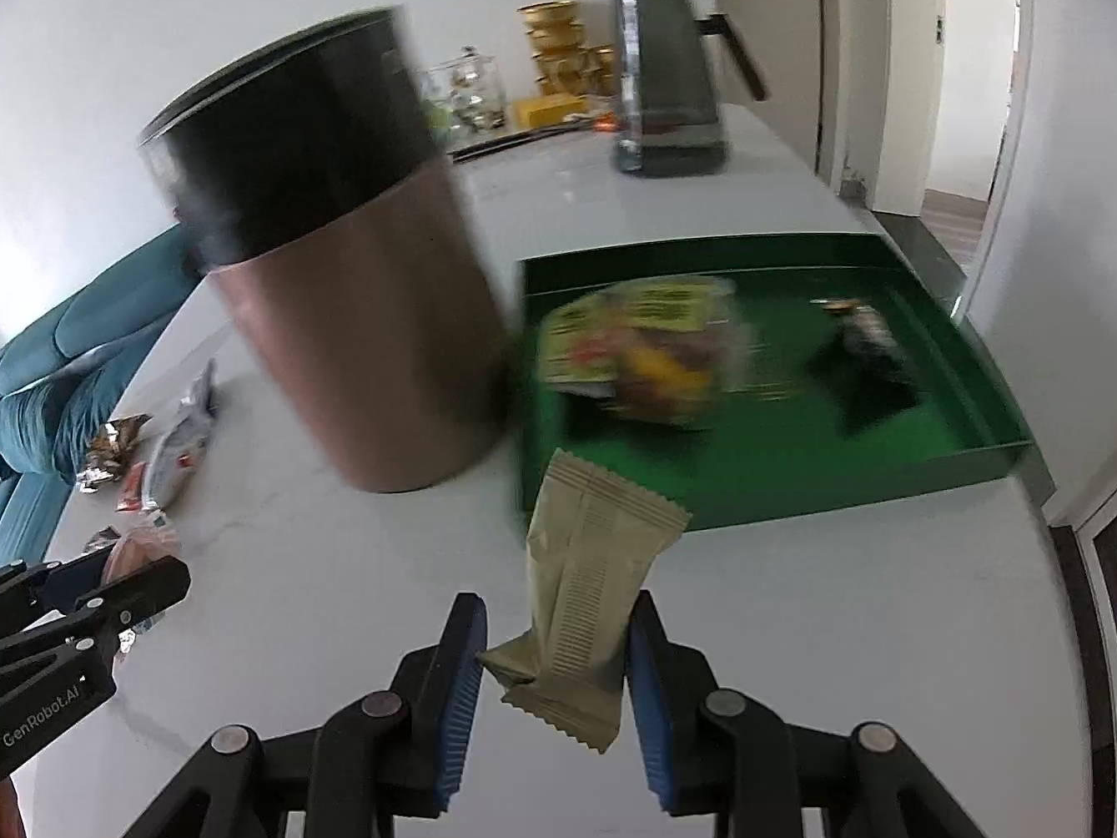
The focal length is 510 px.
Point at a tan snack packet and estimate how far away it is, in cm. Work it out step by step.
Position in the image: (592, 583)
Endpoints: (541, 719), (625, 479)
Apparent size = sqrt((625 - 541)^2 + (719 - 479)^2) = 254 px
Real size: about 5.7 cm
Depth = focal length * real size / apparent size = 510 * 5.7 / 254 = 11.4 cm
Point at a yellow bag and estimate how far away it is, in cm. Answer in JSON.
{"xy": [642, 349], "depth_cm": 25.4}
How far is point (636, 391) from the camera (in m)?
0.265
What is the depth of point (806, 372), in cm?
29.2
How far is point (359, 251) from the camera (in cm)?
18.5
